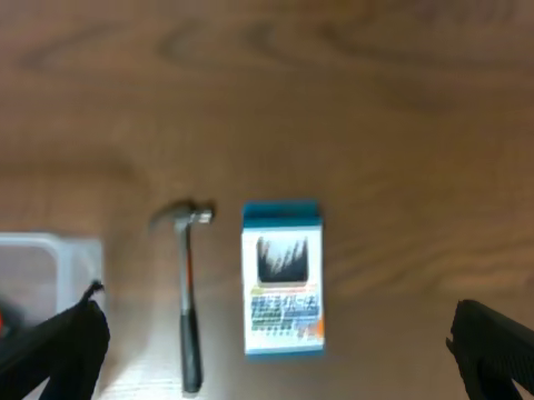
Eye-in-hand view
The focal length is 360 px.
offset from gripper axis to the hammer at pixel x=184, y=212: left: 0.091 m; down: 0.087 m
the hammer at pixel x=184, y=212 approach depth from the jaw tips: 0.241 m
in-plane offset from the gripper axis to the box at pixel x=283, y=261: right: 0.005 m; down: 0.128 m
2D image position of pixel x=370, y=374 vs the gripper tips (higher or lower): lower
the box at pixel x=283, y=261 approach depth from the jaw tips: 0.218 m
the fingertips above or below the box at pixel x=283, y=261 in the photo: below
